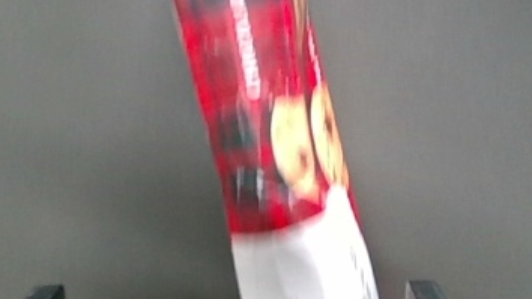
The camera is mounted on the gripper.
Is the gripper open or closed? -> Open
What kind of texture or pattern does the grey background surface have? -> Plain, with no clear pattern
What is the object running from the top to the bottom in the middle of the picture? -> It looks like a blurry red and white package with pictures of round cookies on it.
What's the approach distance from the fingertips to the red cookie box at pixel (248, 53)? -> 0.027 m.
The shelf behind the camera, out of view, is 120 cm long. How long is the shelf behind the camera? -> The shelf behind the camera is 120 cm long.
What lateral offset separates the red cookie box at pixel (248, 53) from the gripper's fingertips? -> Right: 0.004 m.
